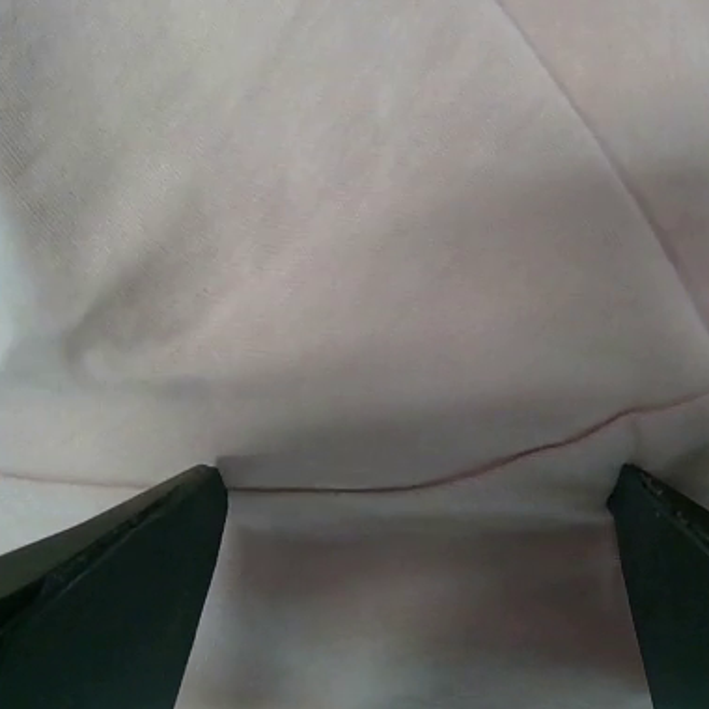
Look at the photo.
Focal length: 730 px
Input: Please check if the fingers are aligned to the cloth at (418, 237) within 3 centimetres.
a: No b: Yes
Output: a
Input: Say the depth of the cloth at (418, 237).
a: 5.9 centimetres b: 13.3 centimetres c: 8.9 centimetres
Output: b
